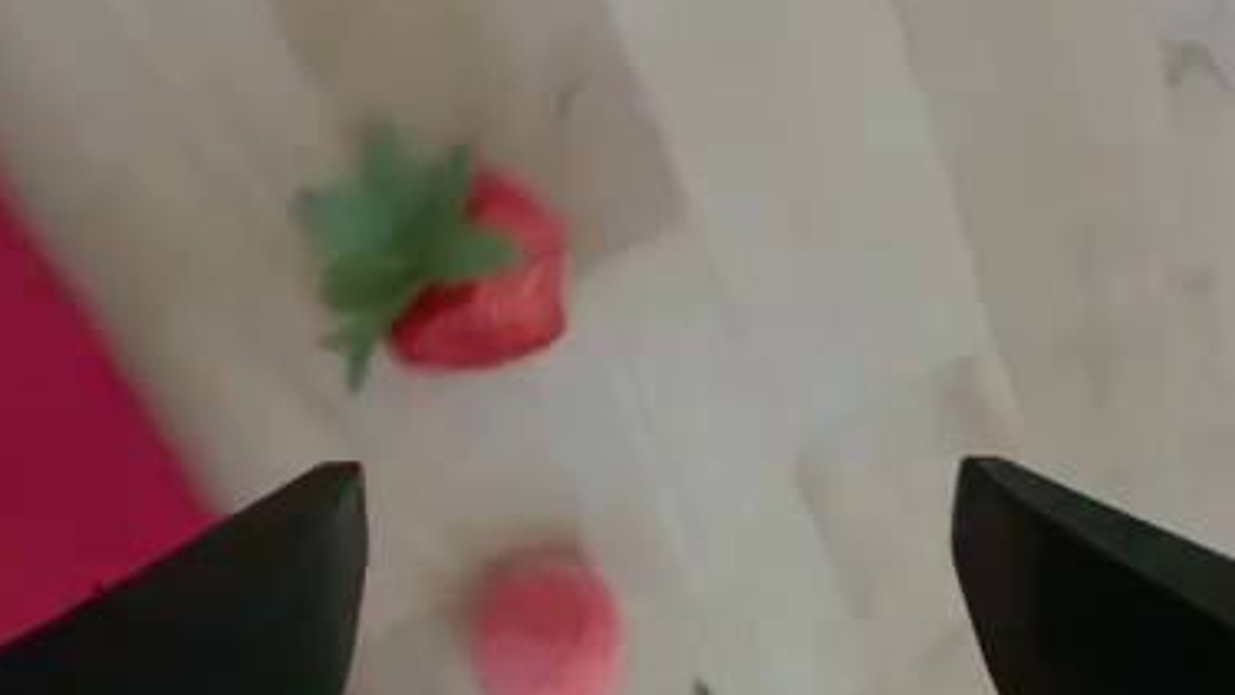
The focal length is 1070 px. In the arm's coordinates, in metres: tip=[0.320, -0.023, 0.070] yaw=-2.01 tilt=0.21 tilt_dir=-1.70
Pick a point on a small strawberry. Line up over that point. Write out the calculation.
Small strawberry: pixel (436, 235)
Going straight down, the gripper lands at: (551, 340)
Gap right in the picture: about -0.018 m
Gap up in the picture: about 0.016 m
Picture right, in the arm's axes = (cos(yaw), sin(yaw)) = (cos(-2.01), sin(-2.01)) = (-0.425, -0.905)
Picture up, in the arm's axes = (-sin(yaw), cos(yaw)) = (0.905, -0.425)
Move = gap right * picture right + gap up * picture up = -0.018 * (-0.425, -0.905) + 0.016 * (0.905, -0.425) = (0.022, 0.009) m
Goal = tip + move = (0.320, -0.023) + (0.022, 0.009) = (0.342, -0.014) m
Length of the move = sqrt(0.022^2 + 0.009^2) = 0.024 m
Already lined up (within 0.02 m)? 0.024 >= 0.02, so no
